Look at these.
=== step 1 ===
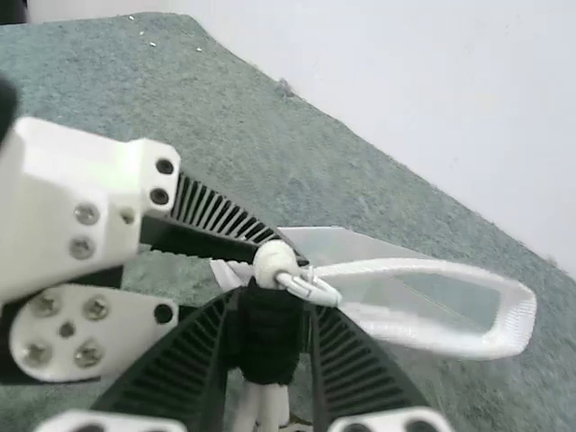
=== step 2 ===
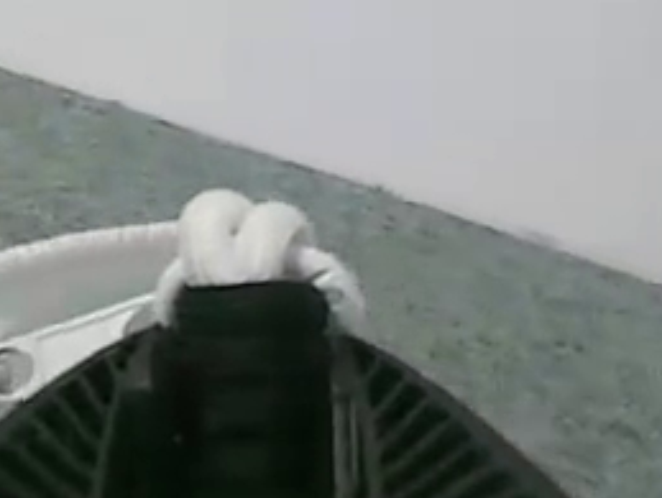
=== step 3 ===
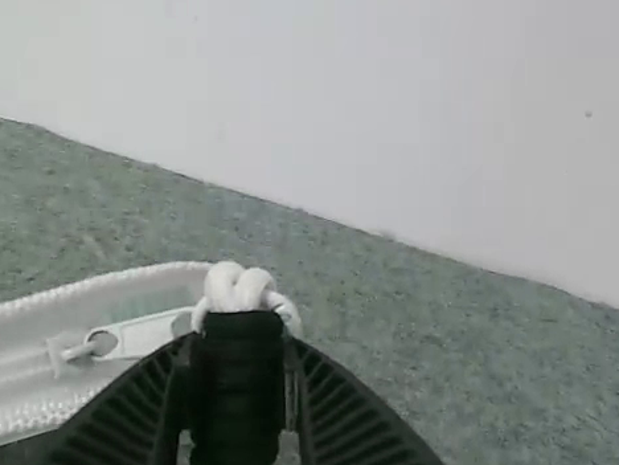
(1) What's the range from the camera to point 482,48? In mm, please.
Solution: About 389 mm
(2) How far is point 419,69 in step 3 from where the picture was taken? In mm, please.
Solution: About 406 mm
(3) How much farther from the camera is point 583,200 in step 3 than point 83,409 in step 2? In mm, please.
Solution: 310 mm
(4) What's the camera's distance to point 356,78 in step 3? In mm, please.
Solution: About 421 mm
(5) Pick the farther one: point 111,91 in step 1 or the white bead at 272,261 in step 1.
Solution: Point 111,91 in step 1
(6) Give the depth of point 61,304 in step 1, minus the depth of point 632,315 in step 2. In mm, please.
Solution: -350 mm
